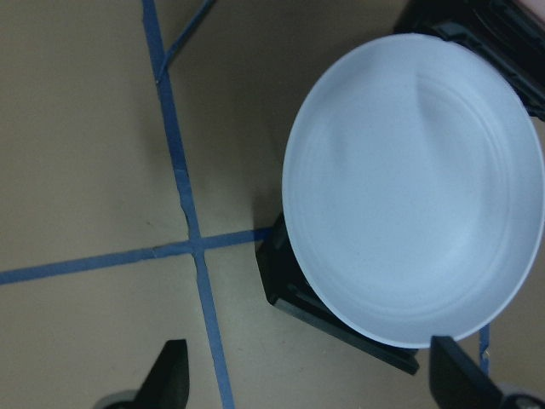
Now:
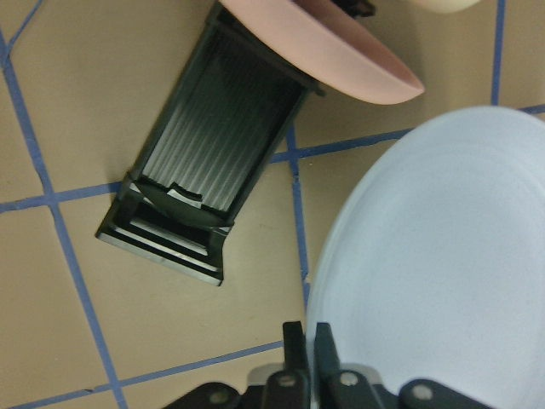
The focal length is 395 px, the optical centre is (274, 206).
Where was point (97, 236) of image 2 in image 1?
[272, 301]
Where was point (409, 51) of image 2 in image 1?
out of view
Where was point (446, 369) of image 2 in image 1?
out of view
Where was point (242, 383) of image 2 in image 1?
out of view
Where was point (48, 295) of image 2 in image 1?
hidden
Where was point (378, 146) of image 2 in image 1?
out of view
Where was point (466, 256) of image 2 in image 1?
out of view
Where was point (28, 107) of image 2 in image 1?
[182, 131]
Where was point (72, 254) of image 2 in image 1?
[212, 314]
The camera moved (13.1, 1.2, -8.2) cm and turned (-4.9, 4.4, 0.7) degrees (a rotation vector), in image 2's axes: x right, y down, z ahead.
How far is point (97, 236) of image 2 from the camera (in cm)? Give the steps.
Same point in image 1: (272, 301)
Lens distortion: small
With the camera's turn undone = (272, 301) rotated by (4.9, -4.4, -0.7) degrees = (243, 266)
Parallax in x = 243 - 97 = 146 px
Pixels from centre = 243 - 274 = -31 px
Depth = (focal length * move right - pixels from centre * move ahead) / parallax = (395 * 13.1 - (-31) * (-8.2)) / 146 = (5174.5 - 254.2) / 146 = 4920.3 / 146 = 33.7 cm
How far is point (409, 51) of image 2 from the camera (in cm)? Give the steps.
Same point in image 1: out of view, so can't triangulate
Depth by eye ~ 40.7 cm
